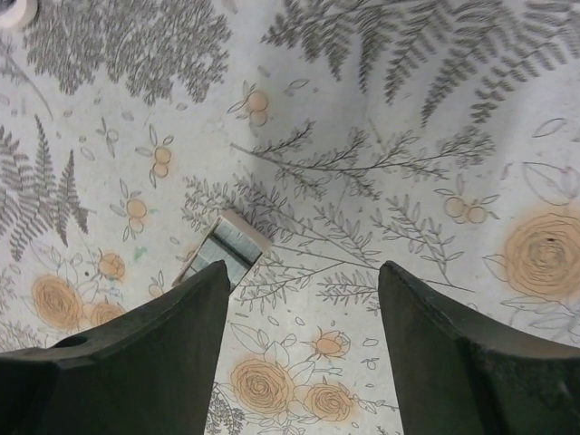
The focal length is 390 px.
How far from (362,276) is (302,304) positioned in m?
0.038

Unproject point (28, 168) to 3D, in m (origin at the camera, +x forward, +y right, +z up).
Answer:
(0.239, -0.157, 0.030)

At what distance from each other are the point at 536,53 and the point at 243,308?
186 millimetres

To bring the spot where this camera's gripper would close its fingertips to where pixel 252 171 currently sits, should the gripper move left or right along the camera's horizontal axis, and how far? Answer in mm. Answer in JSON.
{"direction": "left", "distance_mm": 24}

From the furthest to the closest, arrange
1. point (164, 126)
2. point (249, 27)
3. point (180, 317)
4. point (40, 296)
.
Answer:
point (40, 296) > point (164, 126) > point (249, 27) > point (180, 317)

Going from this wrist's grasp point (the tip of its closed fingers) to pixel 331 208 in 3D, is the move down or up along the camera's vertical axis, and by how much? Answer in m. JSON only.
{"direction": "up", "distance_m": 0.024}

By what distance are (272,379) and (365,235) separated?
0.107 m

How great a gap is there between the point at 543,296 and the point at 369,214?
9.0cm

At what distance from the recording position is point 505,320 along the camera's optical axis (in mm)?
185

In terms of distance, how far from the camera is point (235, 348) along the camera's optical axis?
23.4 cm

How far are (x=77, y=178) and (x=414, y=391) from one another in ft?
0.706

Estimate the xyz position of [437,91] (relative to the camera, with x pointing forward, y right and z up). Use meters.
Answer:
(0.167, 0.064, 0.055)

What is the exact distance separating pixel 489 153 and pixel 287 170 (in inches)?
3.65

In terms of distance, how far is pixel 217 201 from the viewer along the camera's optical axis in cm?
21.1

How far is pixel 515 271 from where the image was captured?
178mm

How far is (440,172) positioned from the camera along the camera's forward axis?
0.576 ft

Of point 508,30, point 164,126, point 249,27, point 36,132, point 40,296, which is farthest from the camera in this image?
point 40,296

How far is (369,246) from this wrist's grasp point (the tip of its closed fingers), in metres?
0.057

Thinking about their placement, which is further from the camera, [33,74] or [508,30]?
[33,74]

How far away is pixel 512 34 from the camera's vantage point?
0.154 meters

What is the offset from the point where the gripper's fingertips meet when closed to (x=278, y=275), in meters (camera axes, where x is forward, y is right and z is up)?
(0.064, -0.011, -0.012)

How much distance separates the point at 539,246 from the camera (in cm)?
17.2

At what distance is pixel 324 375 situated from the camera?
22.2cm

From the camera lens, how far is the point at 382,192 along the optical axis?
185mm

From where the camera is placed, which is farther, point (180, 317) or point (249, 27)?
point (249, 27)

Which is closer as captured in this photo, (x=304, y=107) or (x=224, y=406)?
(x=304, y=107)

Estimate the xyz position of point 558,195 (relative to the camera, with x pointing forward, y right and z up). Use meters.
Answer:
(0.165, 0.117, 0.010)
